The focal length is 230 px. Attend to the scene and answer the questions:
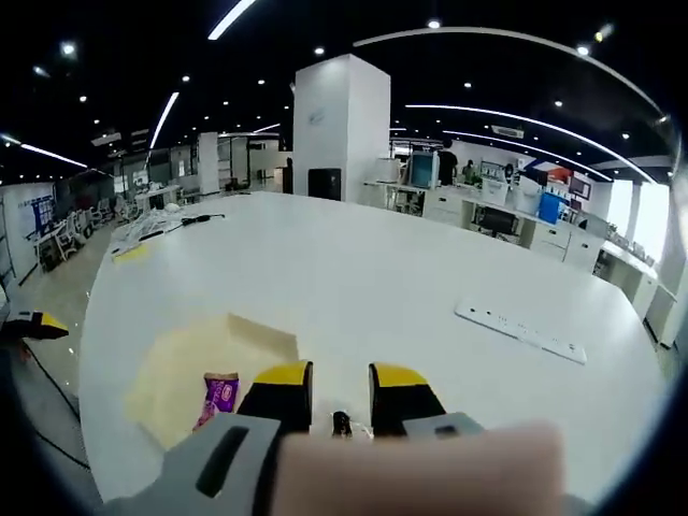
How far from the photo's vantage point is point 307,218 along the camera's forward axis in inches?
33.90

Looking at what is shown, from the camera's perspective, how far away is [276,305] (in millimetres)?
357

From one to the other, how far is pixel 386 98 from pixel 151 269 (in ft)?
11.774

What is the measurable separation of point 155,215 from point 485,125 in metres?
6.913

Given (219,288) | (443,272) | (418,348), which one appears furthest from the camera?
(443,272)

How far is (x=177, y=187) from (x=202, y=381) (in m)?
5.589

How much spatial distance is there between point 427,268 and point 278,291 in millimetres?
330

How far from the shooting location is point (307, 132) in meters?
2.791

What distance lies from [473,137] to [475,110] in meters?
2.137

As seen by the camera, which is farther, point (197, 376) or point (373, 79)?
point (373, 79)

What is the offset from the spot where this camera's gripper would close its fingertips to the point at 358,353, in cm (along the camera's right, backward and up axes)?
(1.0, -14.4, -5.9)

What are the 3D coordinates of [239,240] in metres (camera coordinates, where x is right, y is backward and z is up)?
(-0.310, -0.637, 0.068)

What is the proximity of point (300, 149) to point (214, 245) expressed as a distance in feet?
9.459

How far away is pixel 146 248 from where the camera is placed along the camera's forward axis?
565 mm

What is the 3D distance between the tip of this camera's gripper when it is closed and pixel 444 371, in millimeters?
178

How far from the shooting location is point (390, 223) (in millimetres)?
843

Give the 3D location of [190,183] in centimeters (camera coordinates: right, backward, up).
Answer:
(-416.9, -499.1, 220.2)

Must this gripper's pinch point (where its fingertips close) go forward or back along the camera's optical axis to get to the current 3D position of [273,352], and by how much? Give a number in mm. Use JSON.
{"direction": "forward", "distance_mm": 125}

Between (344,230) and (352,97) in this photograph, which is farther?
(352,97)

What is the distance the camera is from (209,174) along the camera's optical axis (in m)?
5.324

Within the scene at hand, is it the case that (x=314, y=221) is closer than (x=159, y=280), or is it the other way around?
(x=159, y=280)

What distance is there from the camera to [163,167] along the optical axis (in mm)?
4319

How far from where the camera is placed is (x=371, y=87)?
2.421m

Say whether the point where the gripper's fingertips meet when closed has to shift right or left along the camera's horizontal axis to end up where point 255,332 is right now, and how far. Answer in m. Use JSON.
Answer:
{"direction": "left", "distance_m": 0.121}

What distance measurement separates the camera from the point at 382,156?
120.73 inches

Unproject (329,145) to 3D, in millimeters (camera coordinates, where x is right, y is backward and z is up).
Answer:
(-155, -2650, 1512)

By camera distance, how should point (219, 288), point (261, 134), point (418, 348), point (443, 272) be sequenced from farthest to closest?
point (261, 134)
point (443, 272)
point (219, 288)
point (418, 348)
